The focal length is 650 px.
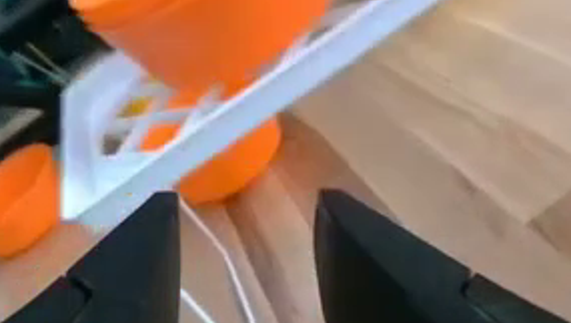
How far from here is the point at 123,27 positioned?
25.1 cm

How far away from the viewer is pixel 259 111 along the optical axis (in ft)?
0.826

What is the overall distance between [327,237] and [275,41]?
17.1 centimetres

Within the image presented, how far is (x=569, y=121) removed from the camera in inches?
14.77

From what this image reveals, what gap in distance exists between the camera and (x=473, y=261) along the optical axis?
0.343 m

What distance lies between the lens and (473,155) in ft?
1.290

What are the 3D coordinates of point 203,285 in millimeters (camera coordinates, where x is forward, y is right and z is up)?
(428, -55, -81)

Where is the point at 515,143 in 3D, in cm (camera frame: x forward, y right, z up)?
(38.3, 12.5, 1.1)

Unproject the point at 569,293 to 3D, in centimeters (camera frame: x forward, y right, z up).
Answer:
(30.7, 12.1, -5.6)

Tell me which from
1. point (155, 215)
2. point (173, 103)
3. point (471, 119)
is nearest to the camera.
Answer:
point (155, 215)

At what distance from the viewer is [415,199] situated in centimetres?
39.1

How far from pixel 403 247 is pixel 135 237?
34mm

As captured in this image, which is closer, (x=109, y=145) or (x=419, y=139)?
(x=109, y=145)

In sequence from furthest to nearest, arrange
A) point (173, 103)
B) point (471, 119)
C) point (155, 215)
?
point (471, 119) > point (173, 103) > point (155, 215)

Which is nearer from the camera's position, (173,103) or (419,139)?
(173,103)

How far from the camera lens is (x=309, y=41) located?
26.6cm

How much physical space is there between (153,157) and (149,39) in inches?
1.88

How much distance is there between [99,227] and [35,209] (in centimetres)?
35.8

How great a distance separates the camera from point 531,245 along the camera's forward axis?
333mm

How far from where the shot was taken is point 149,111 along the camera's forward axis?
305mm

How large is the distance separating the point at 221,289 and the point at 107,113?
0.146 meters

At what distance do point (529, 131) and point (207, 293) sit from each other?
0.703 ft
